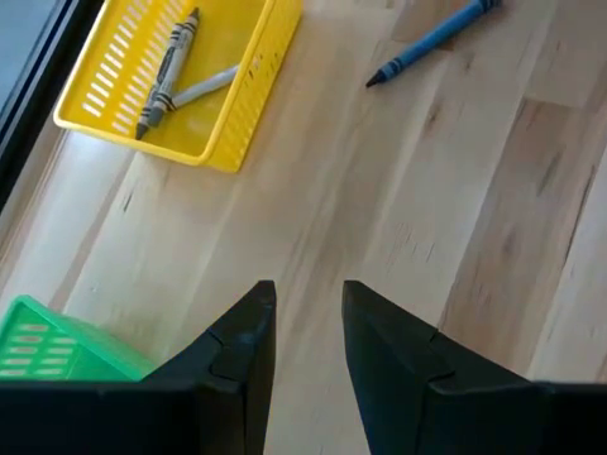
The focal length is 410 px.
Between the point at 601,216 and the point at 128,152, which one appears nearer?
the point at 601,216

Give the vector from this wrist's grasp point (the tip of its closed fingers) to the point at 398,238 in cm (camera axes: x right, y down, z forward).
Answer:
(4.9, -1.4, 11.9)

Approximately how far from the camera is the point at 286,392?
22.4 cm

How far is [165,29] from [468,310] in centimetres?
26.8

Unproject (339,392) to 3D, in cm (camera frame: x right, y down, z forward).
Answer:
(1.9, 8.7, 21.8)

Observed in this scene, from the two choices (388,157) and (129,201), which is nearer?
(388,157)

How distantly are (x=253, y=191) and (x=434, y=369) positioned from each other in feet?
0.671

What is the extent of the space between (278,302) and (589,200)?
0.552ft

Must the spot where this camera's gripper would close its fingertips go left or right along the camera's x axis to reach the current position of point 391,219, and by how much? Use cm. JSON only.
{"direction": "right", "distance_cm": 4.6}

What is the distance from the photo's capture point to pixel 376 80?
0.816 feet

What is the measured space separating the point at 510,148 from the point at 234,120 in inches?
5.86

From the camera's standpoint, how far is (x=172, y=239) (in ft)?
0.859

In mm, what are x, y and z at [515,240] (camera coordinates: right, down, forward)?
(107, 7, 215)

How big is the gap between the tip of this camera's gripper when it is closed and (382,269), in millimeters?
124

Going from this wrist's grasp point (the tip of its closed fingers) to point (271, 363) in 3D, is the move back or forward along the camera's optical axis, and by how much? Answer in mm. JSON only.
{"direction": "back", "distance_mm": 23}

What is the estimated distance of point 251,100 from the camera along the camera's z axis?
23.9 centimetres

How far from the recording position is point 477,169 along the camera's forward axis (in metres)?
0.227

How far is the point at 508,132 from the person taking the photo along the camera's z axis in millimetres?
228

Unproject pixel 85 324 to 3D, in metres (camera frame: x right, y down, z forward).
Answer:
(-0.137, 0.061, 0.247)

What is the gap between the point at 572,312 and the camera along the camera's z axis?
0.202 metres

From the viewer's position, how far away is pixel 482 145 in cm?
23.0

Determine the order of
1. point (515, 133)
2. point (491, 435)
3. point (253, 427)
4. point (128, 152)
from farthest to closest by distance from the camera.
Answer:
point (128, 152)
point (515, 133)
point (253, 427)
point (491, 435)

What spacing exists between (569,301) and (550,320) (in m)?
0.013

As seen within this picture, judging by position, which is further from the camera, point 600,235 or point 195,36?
point 195,36

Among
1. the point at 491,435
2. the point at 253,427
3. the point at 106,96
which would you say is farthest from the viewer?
the point at 106,96

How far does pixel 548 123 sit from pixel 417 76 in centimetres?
7.4

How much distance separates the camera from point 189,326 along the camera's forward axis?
0.246 m
